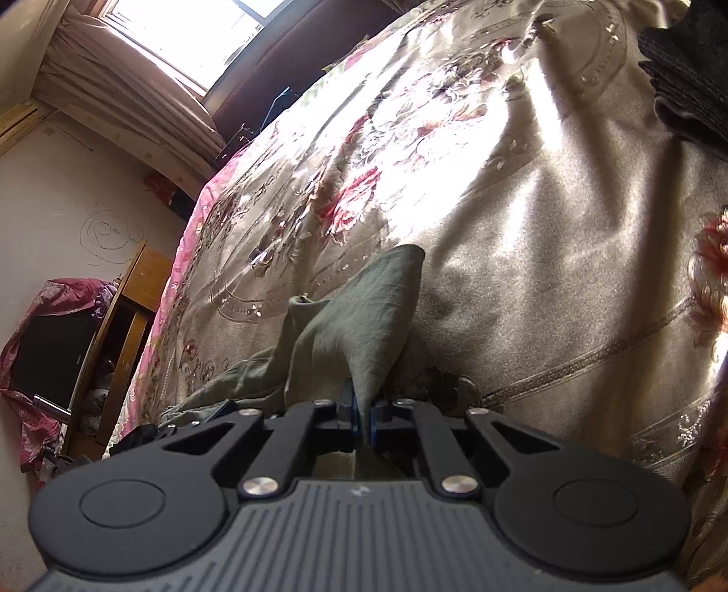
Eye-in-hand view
I'm wondering how far the point at (x=531, y=385) is from the point at (x=405, y=416). (in inches) -> 3.1 in
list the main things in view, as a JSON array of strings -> ["shiny floral bedspread", "grey-green cloth", "dark folded fabric", "window", "curtain", "wooden furniture", "dark pinkish-red fabric", "gripper"]
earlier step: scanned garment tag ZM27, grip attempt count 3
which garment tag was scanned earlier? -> tag ZM27
Give me the depth of the point at (x=132, y=292). (in inches) -> 51.0 in
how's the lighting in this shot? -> Bright daylight from the window leaves strong glare on the shiny fabric.
Of the bedspread at (x=523, y=228) and the point at (x=531, y=385), is the latter farther from the camera? (yes/no) -> no
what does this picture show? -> A gripper holds up part of a grey-green cloth over a shiny floral bedspread, with a window and wooden furniture in the tilted background.
